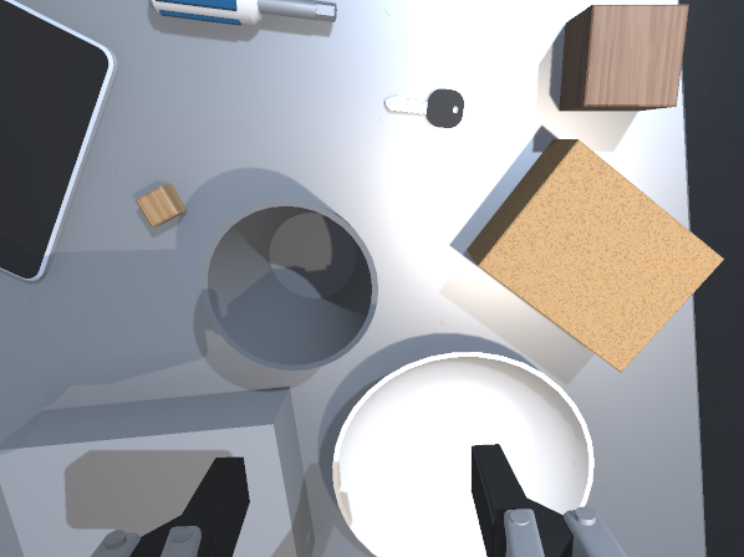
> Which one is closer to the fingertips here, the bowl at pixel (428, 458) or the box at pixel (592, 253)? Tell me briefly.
The box.
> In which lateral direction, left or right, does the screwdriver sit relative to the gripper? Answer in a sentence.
Pretty sure it's left.
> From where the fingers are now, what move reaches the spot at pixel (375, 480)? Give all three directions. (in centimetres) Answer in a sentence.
0.2 cm to the right, 13.8 cm down and 18.3 cm forward to get there.
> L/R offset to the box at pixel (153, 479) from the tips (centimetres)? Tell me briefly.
12.8 cm to the left or so.
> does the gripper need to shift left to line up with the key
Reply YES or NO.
NO
